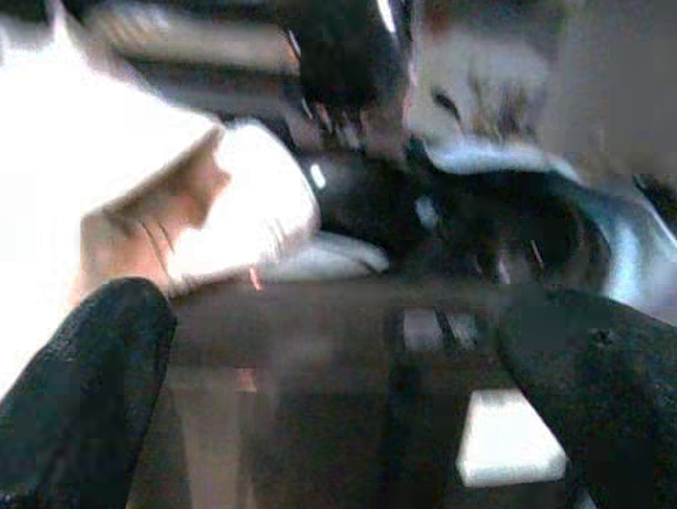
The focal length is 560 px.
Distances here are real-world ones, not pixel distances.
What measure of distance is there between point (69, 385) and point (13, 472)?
1.2 centimetres

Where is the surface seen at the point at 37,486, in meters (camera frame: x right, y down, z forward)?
(-0.031, 0.024, 0.054)

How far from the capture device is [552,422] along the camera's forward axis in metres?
0.089

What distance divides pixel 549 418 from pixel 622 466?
0.050 feet

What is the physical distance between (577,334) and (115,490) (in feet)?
0.220

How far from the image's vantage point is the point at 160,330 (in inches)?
3.76

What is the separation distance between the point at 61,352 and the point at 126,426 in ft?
0.046

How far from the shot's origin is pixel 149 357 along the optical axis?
88mm

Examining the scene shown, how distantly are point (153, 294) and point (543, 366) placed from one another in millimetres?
65

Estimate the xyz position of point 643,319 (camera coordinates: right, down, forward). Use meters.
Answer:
(0.042, 0.009, 0.080)

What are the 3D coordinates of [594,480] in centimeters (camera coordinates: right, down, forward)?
(3.6, 3.2, 8.0)

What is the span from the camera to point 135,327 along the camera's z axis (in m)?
0.083

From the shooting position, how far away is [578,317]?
0.276ft

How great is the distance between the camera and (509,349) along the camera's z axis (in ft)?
0.320

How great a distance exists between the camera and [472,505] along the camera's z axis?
12.30 inches

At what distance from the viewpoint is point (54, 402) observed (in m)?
0.062

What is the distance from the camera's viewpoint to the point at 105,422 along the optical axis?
6.8 centimetres
